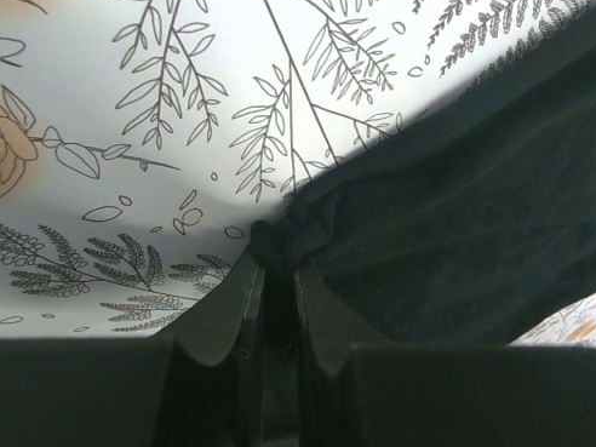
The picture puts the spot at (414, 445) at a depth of 0.03 metres.
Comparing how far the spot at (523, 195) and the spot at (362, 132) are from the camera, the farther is the spot at (523, 195).
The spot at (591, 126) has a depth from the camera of 0.18 metres.
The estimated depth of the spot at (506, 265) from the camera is 0.22 metres.
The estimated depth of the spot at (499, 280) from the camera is 0.23 metres.
